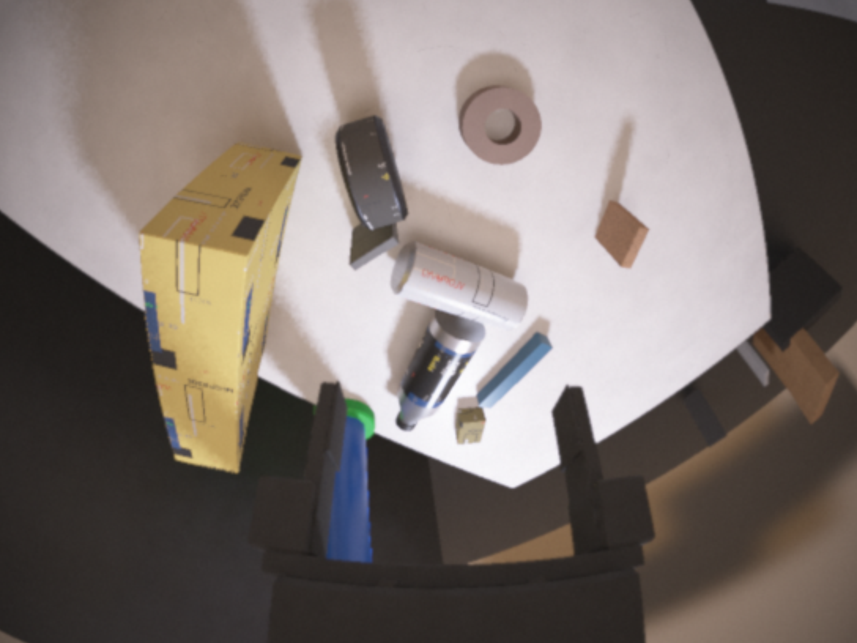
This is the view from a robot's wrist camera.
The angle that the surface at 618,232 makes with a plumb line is 0°.
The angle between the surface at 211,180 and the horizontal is 90°.
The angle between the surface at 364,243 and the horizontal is 89°.
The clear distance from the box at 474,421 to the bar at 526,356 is 0.8 inches.
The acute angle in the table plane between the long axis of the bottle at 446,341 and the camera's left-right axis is 69°.
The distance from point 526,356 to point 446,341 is 5.4 inches.
